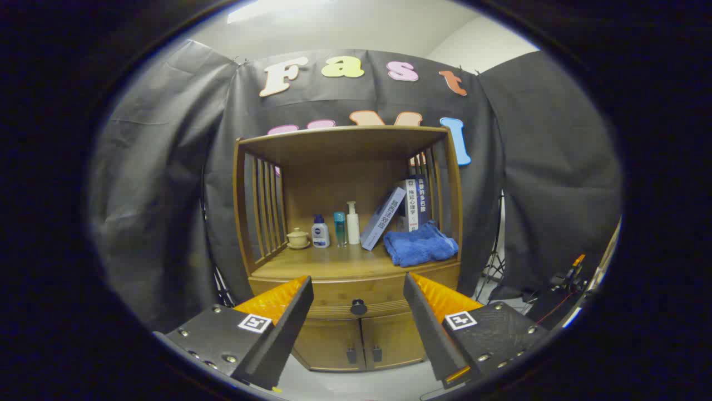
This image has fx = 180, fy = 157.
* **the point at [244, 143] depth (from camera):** 37cm
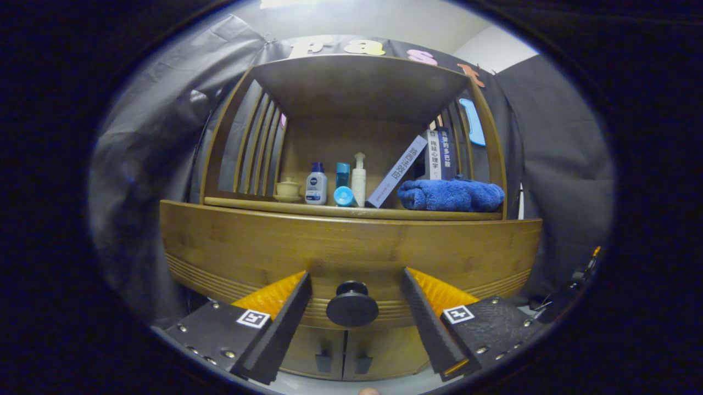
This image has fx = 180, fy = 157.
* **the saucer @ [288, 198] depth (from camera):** 49cm
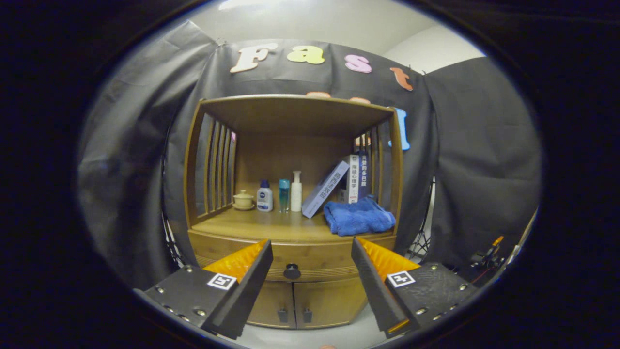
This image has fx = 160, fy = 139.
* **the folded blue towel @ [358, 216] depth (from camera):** 37cm
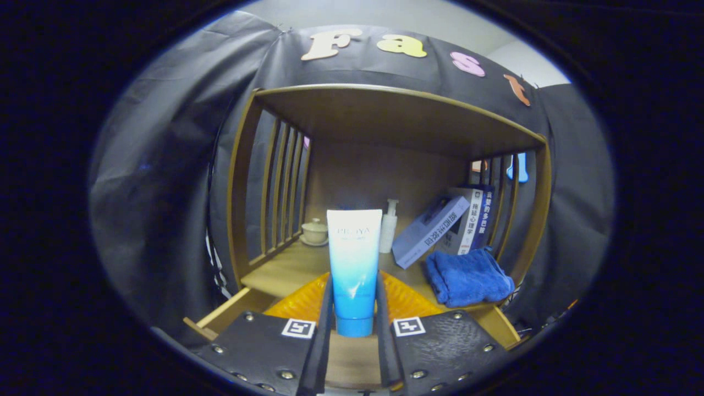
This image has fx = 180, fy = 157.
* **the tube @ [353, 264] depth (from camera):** 12cm
